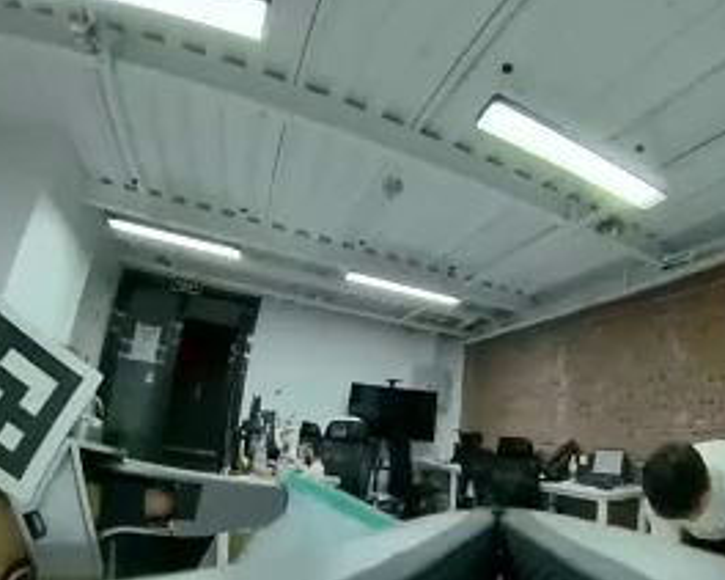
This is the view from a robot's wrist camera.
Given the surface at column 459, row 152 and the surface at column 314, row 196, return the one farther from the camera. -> The surface at column 314, row 196
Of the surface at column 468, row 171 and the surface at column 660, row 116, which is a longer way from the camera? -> The surface at column 468, row 171
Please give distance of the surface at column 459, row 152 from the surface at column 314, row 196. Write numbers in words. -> One hundred forty-two centimetres
